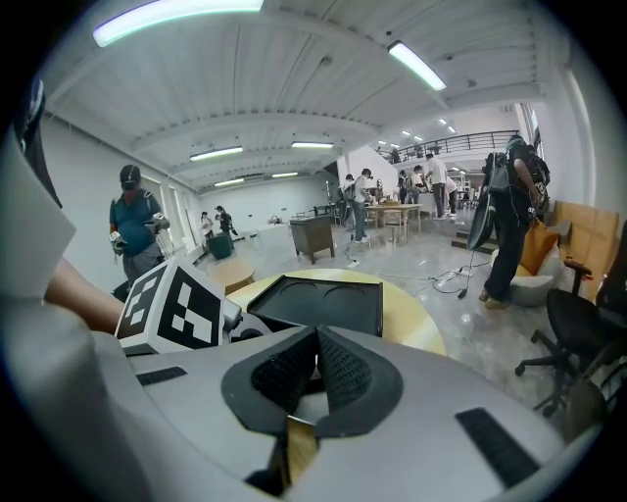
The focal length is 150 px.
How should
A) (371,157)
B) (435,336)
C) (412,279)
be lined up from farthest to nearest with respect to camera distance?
(371,157) > (412,279) > (435,336)

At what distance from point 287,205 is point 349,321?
5.561 m

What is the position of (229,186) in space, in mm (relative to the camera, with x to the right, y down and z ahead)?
(-3306, -2526, 4899)

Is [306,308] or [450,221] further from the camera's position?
[450,221]

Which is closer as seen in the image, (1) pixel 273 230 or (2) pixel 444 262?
(2) pixel 444 262

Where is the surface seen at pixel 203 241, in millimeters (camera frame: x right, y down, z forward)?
(-3859, -393, 4330)

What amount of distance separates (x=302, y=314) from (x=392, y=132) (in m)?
5.042

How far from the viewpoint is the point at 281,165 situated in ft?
16.345

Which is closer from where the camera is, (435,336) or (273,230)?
(435,336)

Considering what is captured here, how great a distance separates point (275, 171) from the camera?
16.432 ft

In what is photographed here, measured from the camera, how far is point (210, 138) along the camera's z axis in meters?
2.312

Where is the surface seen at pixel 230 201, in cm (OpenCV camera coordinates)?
(-323.7, -194.8, 497.0)

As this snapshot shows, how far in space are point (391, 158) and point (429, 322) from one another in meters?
5.903

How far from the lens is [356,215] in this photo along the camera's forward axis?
324.7 centimetres

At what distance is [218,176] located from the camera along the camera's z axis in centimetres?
430.5

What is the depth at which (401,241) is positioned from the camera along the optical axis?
120.09 inches

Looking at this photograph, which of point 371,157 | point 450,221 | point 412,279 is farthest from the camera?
point 371,157

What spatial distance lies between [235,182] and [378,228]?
210.86 inches

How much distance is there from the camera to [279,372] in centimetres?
6.6

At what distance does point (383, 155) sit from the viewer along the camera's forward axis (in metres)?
4.461

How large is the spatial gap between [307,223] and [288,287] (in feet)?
7.052

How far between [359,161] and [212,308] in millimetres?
5919

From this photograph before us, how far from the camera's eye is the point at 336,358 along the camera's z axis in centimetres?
7.9
